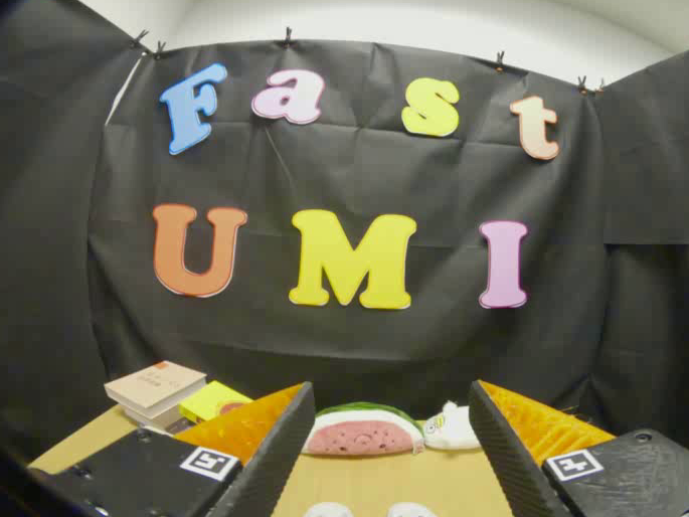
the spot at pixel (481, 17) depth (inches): 34.7
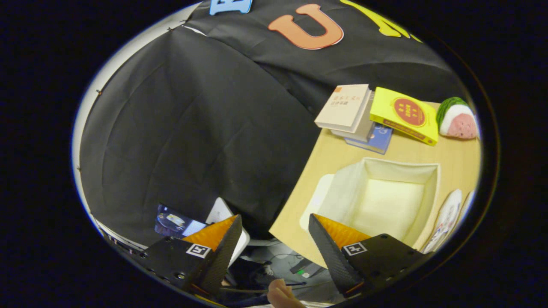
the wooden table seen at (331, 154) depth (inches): 21.2
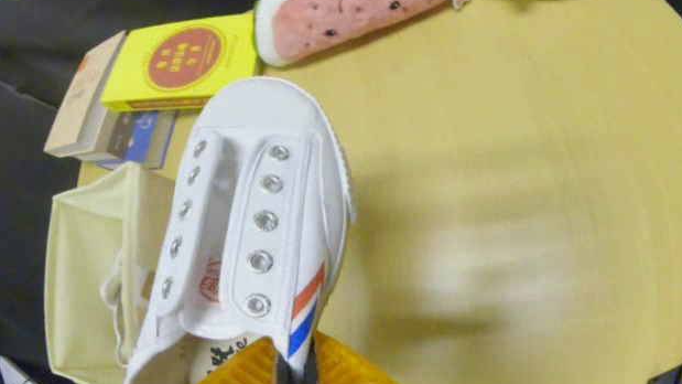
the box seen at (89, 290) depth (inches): 14.0
